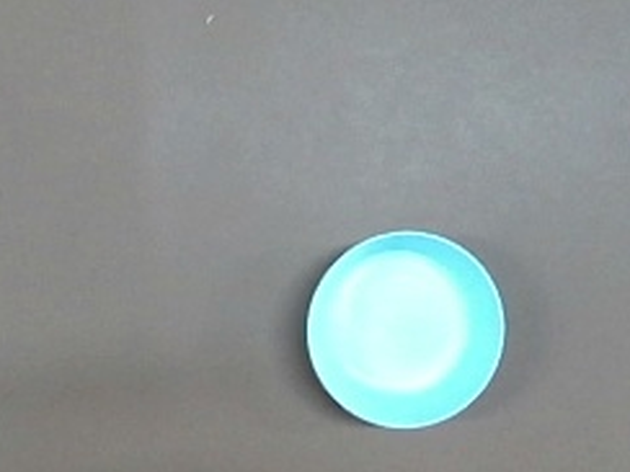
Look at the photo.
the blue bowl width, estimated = 123 mm.
